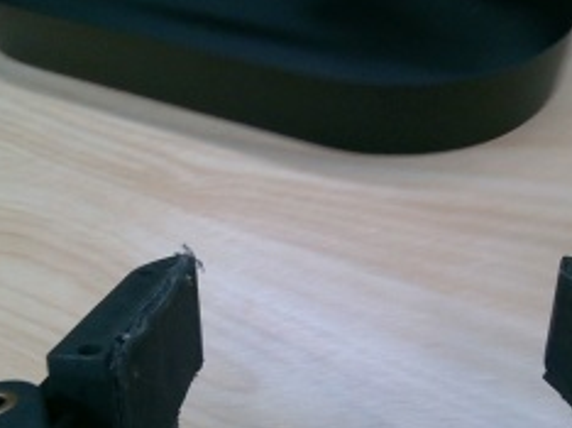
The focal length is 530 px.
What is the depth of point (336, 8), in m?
0.26
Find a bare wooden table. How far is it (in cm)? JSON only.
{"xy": [365, 236], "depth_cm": 17.0}
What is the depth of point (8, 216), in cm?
17.9
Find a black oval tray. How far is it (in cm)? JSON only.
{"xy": [304, 94], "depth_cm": 18.3}
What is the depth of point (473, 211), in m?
0.17
